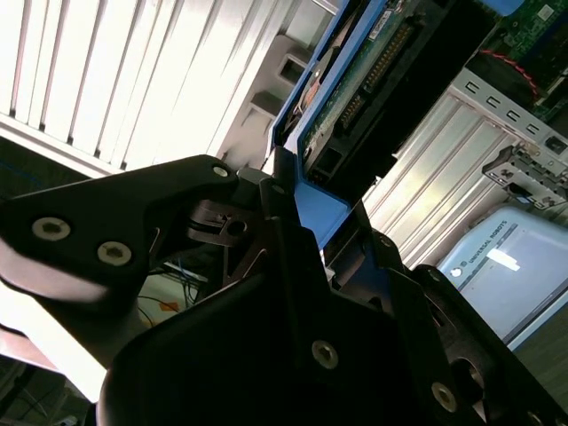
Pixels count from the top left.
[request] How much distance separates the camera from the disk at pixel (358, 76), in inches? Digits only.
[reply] 4.8
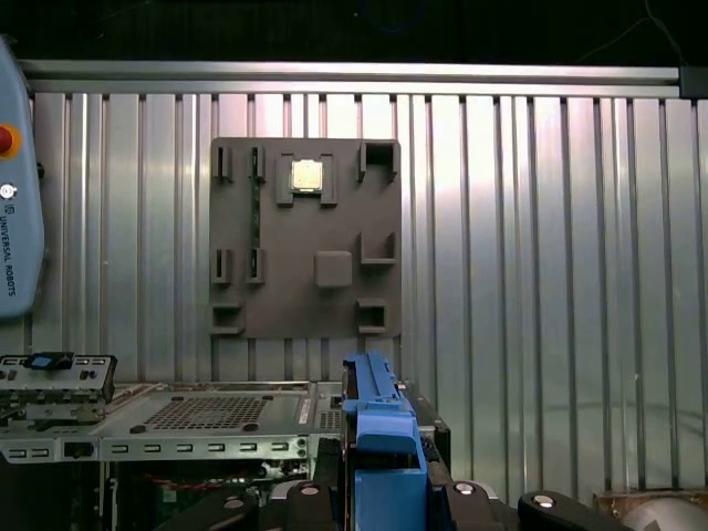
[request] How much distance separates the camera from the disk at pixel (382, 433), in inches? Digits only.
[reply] 5.0
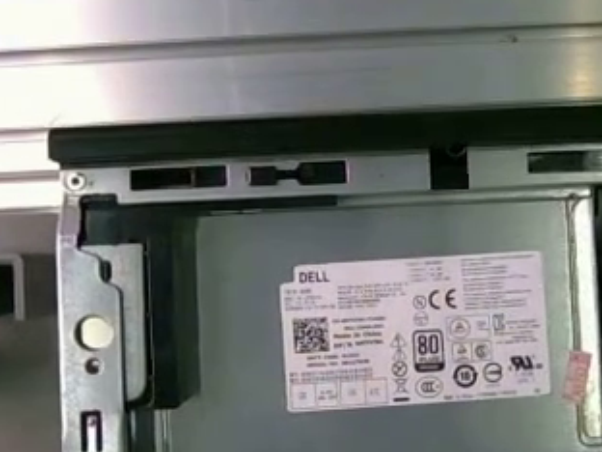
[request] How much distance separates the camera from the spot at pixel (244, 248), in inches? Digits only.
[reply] 8.7
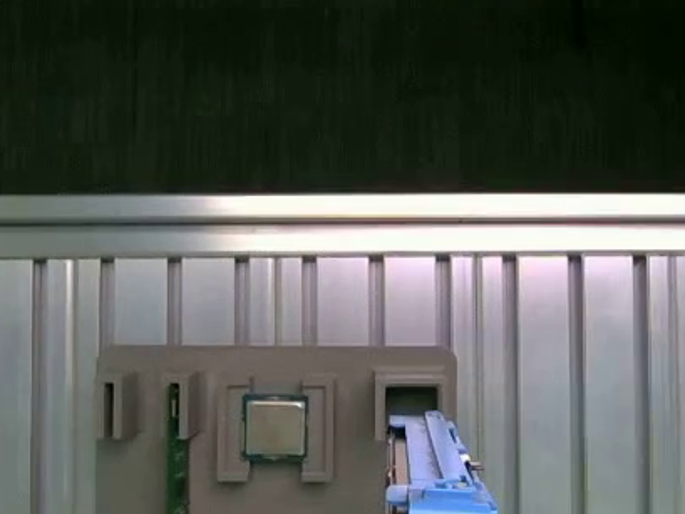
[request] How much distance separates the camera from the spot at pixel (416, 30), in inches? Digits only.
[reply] 48.4
